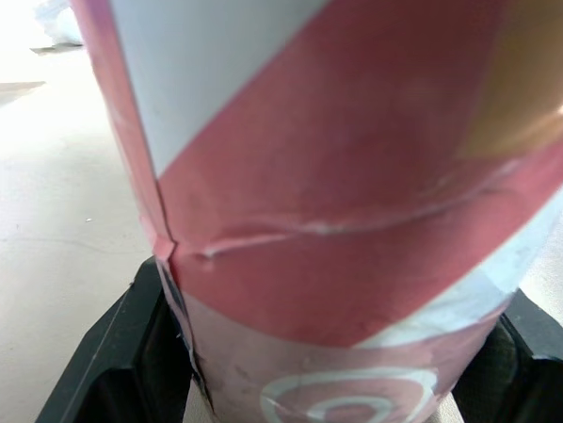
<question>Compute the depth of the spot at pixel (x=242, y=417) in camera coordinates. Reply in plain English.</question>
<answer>The spot at pixel (x=242, y=417) has a depth from the camera of 6.5 centimeters.</answer>
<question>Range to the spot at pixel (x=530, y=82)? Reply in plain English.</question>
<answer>Seen from the camera, the spot at pixel (x=530, y=82) lies at a depth of 3.9 centimeters.</answer>
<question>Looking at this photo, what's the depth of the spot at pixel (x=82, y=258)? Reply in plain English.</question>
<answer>The spot at pixel (x=82, y=258) appears at a camera distance of 12.4 centimeters.</answer>
